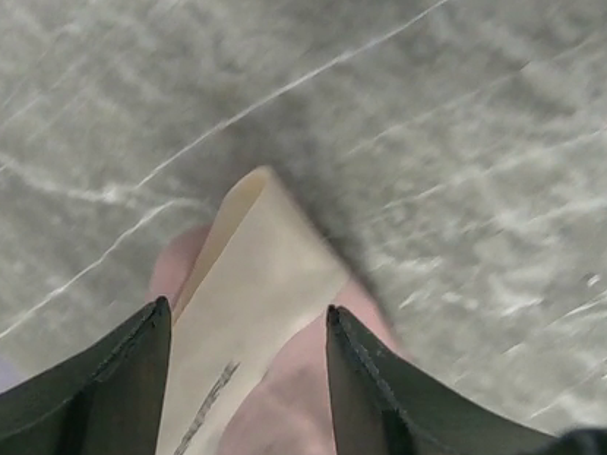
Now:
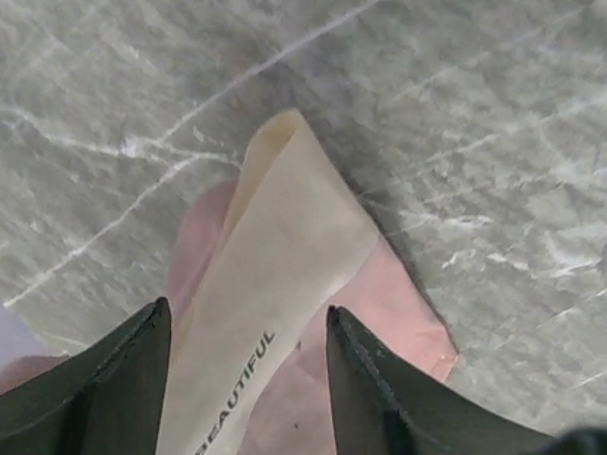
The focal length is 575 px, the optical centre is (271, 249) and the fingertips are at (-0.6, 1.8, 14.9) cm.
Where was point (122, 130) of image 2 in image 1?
[101, 177]
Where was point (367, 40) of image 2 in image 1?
[324, 98]
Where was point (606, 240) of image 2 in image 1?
[545, 282]
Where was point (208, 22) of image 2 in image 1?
[180, 80]
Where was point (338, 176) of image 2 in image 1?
[303, 222]
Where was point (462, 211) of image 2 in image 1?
[416, 255]
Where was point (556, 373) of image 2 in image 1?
[510, 406]
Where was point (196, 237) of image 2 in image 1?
[170, 276]
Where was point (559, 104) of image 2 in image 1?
[497, 158]
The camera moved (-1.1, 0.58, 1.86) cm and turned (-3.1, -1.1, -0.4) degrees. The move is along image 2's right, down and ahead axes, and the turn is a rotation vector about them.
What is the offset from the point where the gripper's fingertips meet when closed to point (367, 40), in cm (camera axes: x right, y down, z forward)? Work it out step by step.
Same point in image 1: (324, 98)
Lens distortion: small
Corrected for the turn = (324, 98) rotated by (3.1, 1.1, 0.4) degrees = (337, 64)
Disparity in x = 337 − 367 = -30 px
Pixels from centre = 337 − 271 = 66 px
Depth = (focal length × move right − pixels from centre × move ahead) ÷ disparity = (575 × (-1.1) − 66 × 1.86) ÷ (-30) = (-632.5 − 122.76) ÷ (-30) = -755.26 ÷ (-30) = 25.2 cm
Right of the camera = (x − centre x) × depth ÷ focal length = (367 − 271) × 25.2 ÷ 575 = 4.2 cm
Down from the camera = (y − centre y) × depth ÷ focal length = (40 − 249) × 25.2 ÷ 575 = -9.2 cm
From the fingertips = (right, down, depth) − fingertips = (4.2, -9.2, 25.2) − (-0.6, 1.8, 14.9) = (4.8, -11.0, 10.3) cm
Is that point where the fingertips would close? no
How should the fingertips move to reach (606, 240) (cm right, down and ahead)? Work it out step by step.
Same point in image 1: (545, 282)
Lens distortion: small
Corrected for the turn = (545, 282) rotated by (3.1, 1.1, 0.4) degrees = (558, 253)
Disparity in x = 558 − 606 = -48 px
Pixels from centre = 558 − 271 = 287 px
Depth = (focal length × move right − pixels from centre × move ahead) ÷ disparity = (575 × (-1.1) − 287 × 1.86) ÷ (-48) = (-632.5 − 533.82) ÷ (-48) = -1166.32 ÷ (-48) = 24.3 cm
Right of the camera ≈ 14.3 cm
Down from the camera ≈ -0.4 cm
From the fingertips = (right, down, depth) − fingertips = (14.3, -0.4, 24.3) − (-0.6, 1.8, 14.9) = (14.9, -2.2, 9.4) cm
Is that point where the fingertips would close? no
